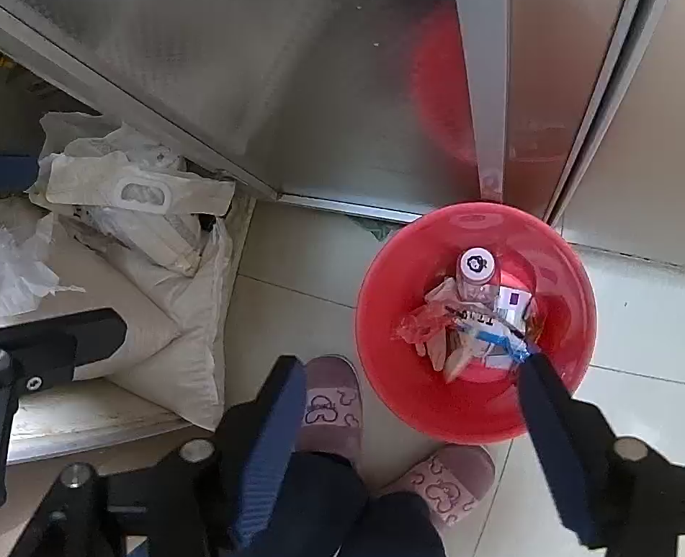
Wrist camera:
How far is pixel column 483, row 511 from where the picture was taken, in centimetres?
49.2 centimetres
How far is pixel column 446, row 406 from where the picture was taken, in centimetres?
41.2 centimetres
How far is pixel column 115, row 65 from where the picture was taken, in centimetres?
24.7 centimetres
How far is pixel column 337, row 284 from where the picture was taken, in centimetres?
57.9 centimetres
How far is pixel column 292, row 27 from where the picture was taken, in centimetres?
17.2 centimetres
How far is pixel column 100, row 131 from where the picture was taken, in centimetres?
39.6 centimetres
